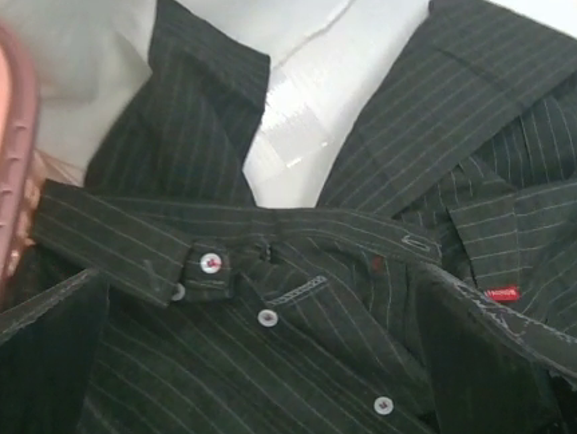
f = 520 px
Question: farther from camera: the laundry basket @ 16,145 or the spot at pixel 74,22? Use a full sentence.
Answer: Comparing how far the laundry basket @ 16,145 and the spot at pixel 74,22 are from the camera, the farther is the spot at pixel 74,22.

Question: How far from the camera would you say the spot at pixel 390,423 is? Use a full sentence.
Answer: The camera depth at the spot at pixel 390,423 is 33.2 cm.

Question: Is the camera closer to the spot at pixel 297,59 than to the spot at pixel 490,192? True or false?
Answer: false

Question: Determine the distance from the spot at pixel 390,423 to the laundry basket @ 16,145. Use a full sentence.
Answer: In the real scene, the spot at pixel 390,423 and the laundry basket @ 16,145 are separated by 26.6 cm, point to point.

Question: what is distance between the spot at pixel 367,339 and the spot at pixel 490,192
Use a full sentence.
Answer: The spot at pixel 367,339 and the spot at pixel 490,192 are 15.3 cm apart.

Question: The spot at pixel 166,335 nearer to the lens than the spot at pixel 332,67? True or false?
Answer: true

Question: Now find how far the spot at pixel 166,335 is from the spot at pixel 332,67. Use a full sentence.
Answer: The spot at pixel 166,335 lies at a distance from the spot at pixel 332,67 of about 27.4 cm.

Question: distance from camera to the spot at pixel 367,339? Use a full sentence.
Answer: From the viewpoint of this photo, the spot at pixel 367,339 is 31.0 cm away.

